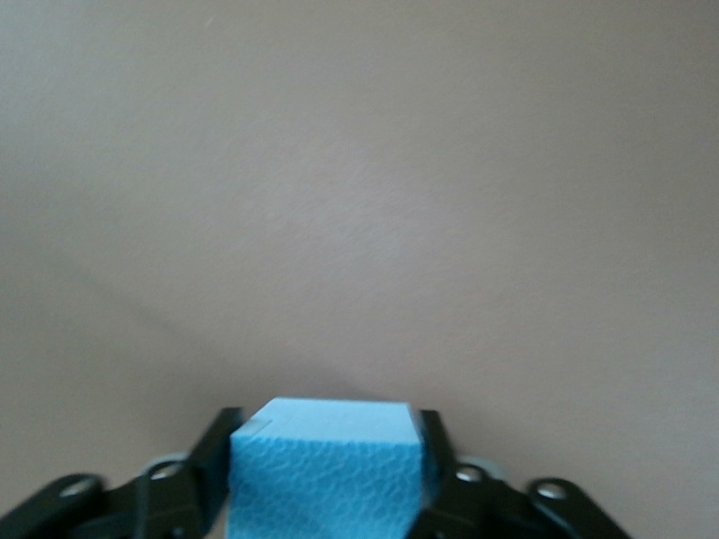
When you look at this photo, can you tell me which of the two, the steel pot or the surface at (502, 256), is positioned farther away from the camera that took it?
not in this picture
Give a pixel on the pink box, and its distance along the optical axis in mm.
not in the image
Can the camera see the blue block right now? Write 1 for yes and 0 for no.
1
